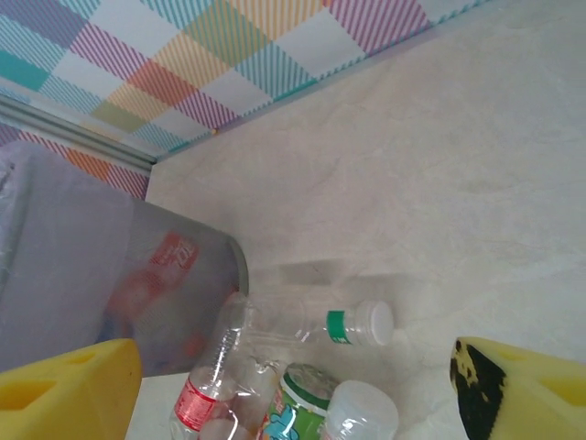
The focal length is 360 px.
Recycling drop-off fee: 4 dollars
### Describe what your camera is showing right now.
Clear plastic bottles and a green can lie on a pale surface beside a grey bin lined with a thin bag, with a colourful checked pattern behind them and yellow gripper fingers at the lower edges.

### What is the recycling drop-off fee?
The recycling drop-off fee is 4 dollars.

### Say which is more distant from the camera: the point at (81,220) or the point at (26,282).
The point at (81,220).

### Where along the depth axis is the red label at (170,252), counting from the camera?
~423 mm.

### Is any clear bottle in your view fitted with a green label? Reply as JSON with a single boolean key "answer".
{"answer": true}

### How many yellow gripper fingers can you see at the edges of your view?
You can see two yellow gripper fingers.

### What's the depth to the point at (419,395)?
~307 mm.

